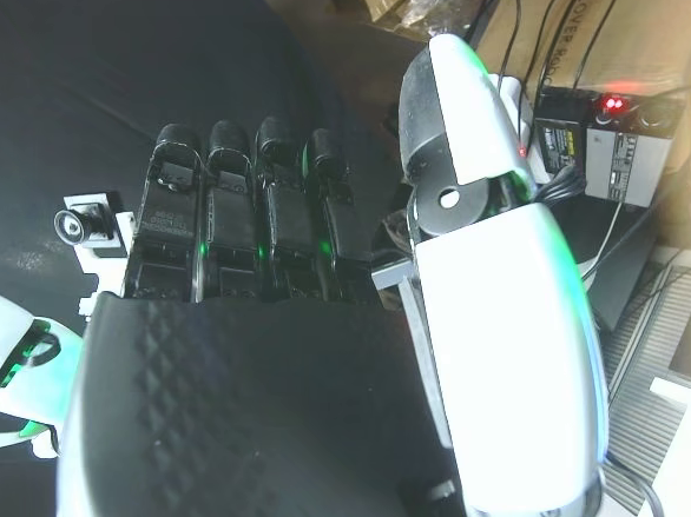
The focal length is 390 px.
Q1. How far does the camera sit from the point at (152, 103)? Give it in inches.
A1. 23.2

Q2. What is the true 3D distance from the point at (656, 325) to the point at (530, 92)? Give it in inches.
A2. 74.7

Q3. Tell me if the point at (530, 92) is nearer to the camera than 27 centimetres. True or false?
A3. false

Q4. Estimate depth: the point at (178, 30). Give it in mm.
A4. 596

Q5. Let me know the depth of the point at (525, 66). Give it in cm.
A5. 55.3

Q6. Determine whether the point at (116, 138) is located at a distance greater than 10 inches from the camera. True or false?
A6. true

